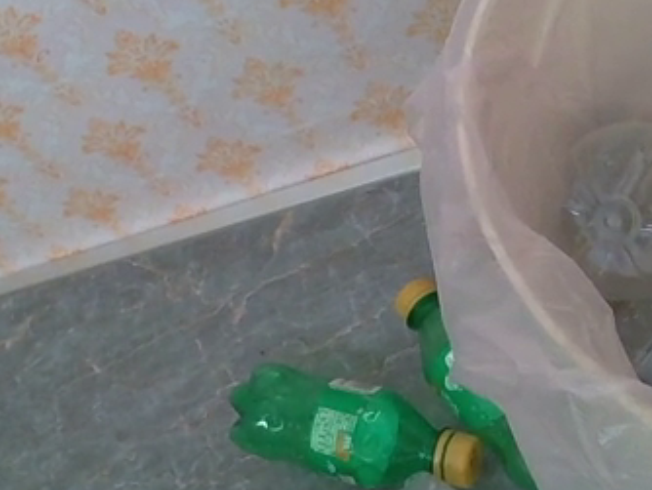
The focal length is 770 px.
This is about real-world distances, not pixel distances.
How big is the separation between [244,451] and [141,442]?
0.093 metres

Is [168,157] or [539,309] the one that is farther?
[168,157]

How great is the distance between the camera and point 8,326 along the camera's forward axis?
2.351ft

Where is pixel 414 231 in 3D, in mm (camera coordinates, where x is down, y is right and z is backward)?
(-10, 67, -575)

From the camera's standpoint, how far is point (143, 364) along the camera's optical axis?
0.624 metres

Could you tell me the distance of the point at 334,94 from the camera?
589mm

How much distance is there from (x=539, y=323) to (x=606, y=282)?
0.107 m

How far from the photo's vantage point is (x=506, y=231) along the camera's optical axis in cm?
19.6

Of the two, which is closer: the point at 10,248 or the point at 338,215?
the point at 338,215

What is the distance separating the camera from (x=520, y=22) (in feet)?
0.839

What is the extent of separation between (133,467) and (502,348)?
1.486 feet

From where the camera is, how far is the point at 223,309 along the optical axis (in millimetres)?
617

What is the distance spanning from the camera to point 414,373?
518mm

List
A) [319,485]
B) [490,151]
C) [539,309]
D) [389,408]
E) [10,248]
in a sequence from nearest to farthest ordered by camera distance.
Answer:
[539,309]
[490,151]
[389,408]
[319,485]
[10,248]

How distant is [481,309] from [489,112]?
2.64 inches

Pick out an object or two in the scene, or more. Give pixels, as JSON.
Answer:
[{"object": "thin clear liner bag", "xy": [582, 430]}]

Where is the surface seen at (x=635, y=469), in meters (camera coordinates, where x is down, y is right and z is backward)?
(0.048, 0.067, -0.164)

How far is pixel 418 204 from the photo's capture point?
585mm
